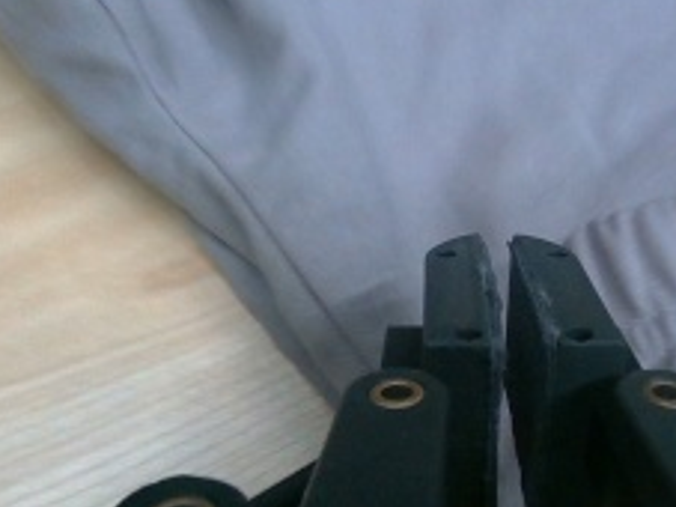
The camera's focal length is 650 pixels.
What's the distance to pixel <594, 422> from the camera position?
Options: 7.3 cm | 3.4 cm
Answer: 7.3 cm
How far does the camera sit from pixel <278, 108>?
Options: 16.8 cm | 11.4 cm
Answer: 16.8 cm
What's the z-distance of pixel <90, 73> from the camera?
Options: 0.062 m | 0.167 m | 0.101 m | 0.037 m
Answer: 0.167 m
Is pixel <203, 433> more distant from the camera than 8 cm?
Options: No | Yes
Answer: Yes
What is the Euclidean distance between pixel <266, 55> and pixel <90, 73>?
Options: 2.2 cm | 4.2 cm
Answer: 4.2 cm
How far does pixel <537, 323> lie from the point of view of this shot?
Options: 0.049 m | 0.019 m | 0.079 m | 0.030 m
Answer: 0.079 m
